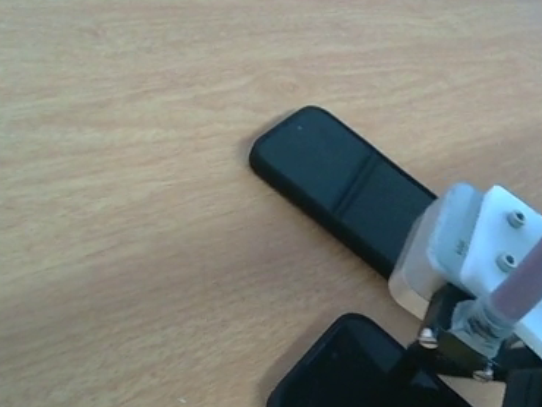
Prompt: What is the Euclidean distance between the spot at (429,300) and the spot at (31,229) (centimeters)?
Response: 18.5 cm

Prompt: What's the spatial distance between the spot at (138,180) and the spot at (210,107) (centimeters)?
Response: 8.1 cm

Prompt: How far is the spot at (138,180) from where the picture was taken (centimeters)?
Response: 30.7 cm

